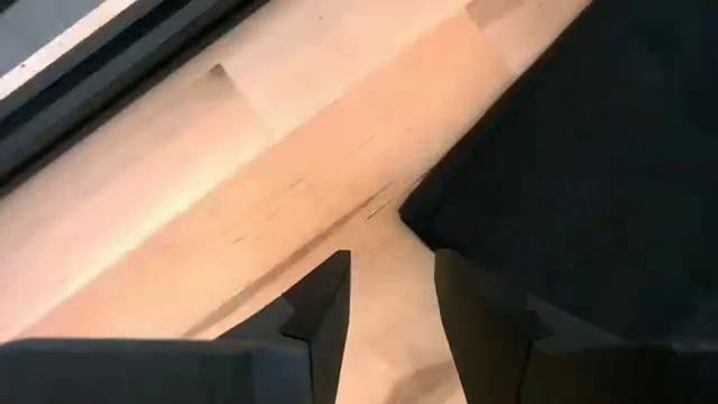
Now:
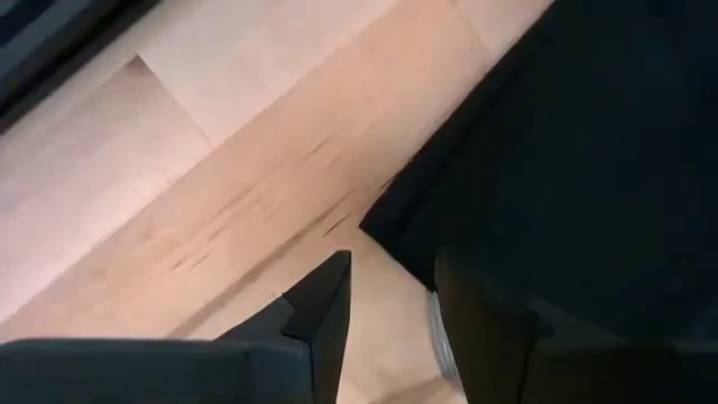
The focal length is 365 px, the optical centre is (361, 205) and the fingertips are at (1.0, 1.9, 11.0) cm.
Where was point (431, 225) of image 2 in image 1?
[460, 213]
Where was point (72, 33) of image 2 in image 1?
[171, 45]
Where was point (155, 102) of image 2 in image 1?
[229, 102]
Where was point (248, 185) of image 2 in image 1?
[302, 174]
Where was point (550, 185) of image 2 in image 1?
[564, 183]
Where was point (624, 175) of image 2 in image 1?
[629, 177]
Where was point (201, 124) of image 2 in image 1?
[266, 121]
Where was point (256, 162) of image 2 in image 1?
[310, 155]
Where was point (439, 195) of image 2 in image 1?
[467, 188]
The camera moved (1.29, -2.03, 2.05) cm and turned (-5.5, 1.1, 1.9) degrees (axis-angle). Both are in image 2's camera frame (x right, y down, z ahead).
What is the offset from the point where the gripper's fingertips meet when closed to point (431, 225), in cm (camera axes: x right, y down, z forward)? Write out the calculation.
Match in image 1: (460, 213)
Lens distortion: small
Corrected for the turn = (460, 213) rotated by (5.5, -1.1, -1.9) degrees = (452, 175)
Parallax in y = 175 - 225 = -50 px
Pixels from centre = 175 - 205 = -30 px
Depth = (focal length * move down - pixels from centre * move ahead) / parallax = (365 * (-2.03) - (-30) * 2.05) / (-50) = (-740.95 - (-61.5)) / (-50) = -679.45 / (-50) = 13.6 cm
Right of the camera = (x - centre x) * depth / focal length = (431 - 361) * 13.6 / 365 = 2.6 cm
Down from the camera = (y - centre y) * depth / focal length = (225 - 205) * 13.6 / 365 = 0.7 cm
Offset = (right, down, depth) - fingertips = (2.6, 0.7, 13.6) - (1.0, 1.9, 11.0) = (1.6, -1.2, 2.6) cm
Between the fingers? no
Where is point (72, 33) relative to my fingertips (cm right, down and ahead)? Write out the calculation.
Match in image 1: (171, 45)
Lens distortion: small
Corrected for the turn = (171, 45) rotated by (5.5, -1.1, -1.9) degrees = (146, 6)
Parallax in x = 146 - 72 = 74 px
Pixels from centre = 146 - 361 = -215 px
Depth = (focal length * move right - pixels from centre * move ahead) / parallax = (365 * 1.29 - (-215) * 2.05) / 74 = (470.85 - (-440.75)) / 74 = 911.6 / 74 = 12.3 cm
Right of the camera ~ -9.9 cm
Down from the camera ~ -5.9 cm
Offset = (right, down, depth) - fingertips = (-9.9, -5.9, 12.3) - (1.0, 1.9, 11.0) = (-10.9, -7.8, 1.3) cm
Between the fingers? no
